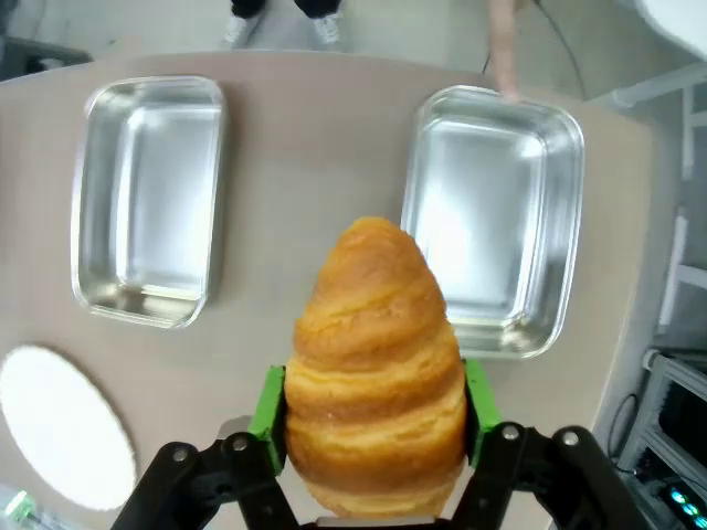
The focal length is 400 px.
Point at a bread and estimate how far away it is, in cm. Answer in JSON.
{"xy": [376, 370], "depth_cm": 11.6}
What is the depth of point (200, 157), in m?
0.312
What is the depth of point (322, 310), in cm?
12.3
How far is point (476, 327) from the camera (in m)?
0.317
